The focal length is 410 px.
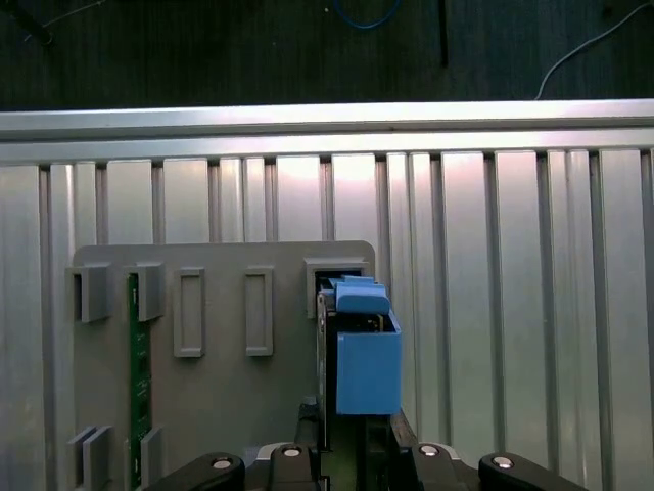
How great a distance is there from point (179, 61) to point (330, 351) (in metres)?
1.195

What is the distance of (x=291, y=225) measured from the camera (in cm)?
28.5

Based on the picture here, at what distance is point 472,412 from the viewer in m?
0.288

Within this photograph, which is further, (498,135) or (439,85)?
(439,85)

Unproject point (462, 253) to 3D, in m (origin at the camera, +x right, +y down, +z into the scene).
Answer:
(0.097, 0.002, 0.290)

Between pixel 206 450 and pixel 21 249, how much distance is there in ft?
0.619

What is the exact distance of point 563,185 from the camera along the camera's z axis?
0.965 ft

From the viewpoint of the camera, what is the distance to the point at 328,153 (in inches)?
11.30

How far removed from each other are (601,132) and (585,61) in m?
1.106

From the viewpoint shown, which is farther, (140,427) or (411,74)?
(411,74)

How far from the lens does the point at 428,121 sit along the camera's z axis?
290 mm

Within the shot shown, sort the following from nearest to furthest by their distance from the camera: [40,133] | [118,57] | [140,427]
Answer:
[140,427], [40,133], [118,57]

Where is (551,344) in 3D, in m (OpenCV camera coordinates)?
(0.163, 0.069, 0.292)

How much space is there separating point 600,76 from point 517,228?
117.9 cm

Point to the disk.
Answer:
[363, 359]

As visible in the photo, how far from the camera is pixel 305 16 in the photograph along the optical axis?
1120 millimetres

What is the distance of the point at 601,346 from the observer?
294 millimetres

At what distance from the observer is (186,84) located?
110.4 centimetres
